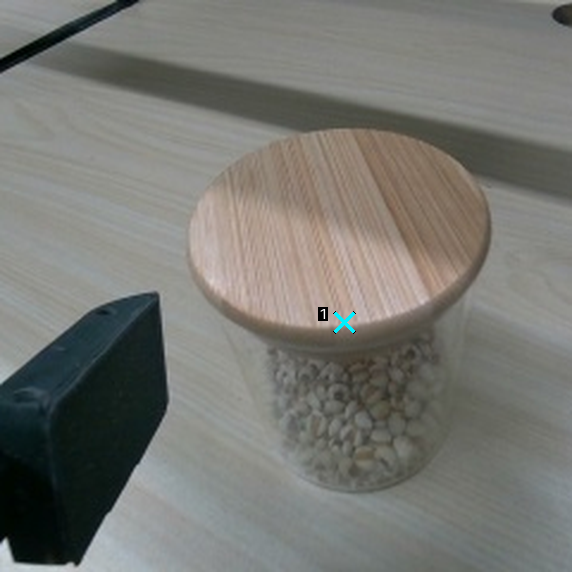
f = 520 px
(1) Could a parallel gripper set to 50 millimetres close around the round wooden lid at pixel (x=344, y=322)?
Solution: no
